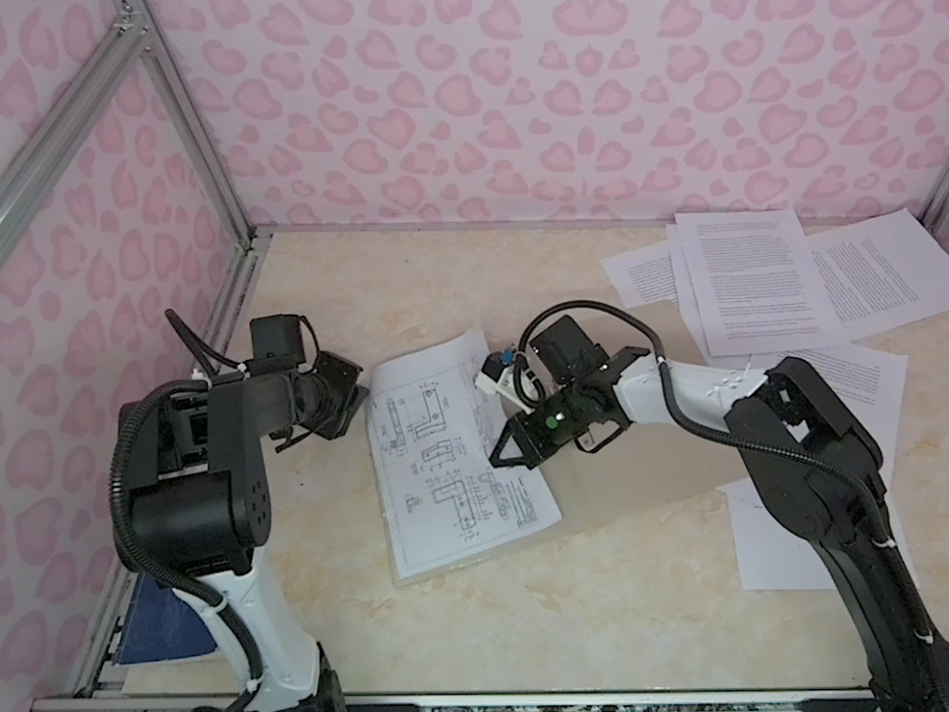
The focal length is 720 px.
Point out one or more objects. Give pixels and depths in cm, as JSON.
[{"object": "central printed text sheet", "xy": [757, 286], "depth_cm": 115.1}, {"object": "right printed text sheet", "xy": [882, 272], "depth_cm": 117.0}]
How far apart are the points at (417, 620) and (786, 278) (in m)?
0.74
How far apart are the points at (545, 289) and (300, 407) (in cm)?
47.6
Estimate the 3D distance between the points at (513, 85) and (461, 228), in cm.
28.7
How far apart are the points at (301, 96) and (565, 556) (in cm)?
75.3
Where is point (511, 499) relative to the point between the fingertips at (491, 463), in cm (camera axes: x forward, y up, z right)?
-2.2, -4.1, 2.6
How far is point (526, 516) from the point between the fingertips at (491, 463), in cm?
8.3
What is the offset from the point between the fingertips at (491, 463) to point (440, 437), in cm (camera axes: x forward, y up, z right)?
3.1, 2.8, -7.2
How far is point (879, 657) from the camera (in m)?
0.65
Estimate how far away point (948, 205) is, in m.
1.20
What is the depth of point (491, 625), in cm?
83.2
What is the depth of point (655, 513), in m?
0.91
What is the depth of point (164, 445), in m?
0.56
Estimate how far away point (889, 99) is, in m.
1.08
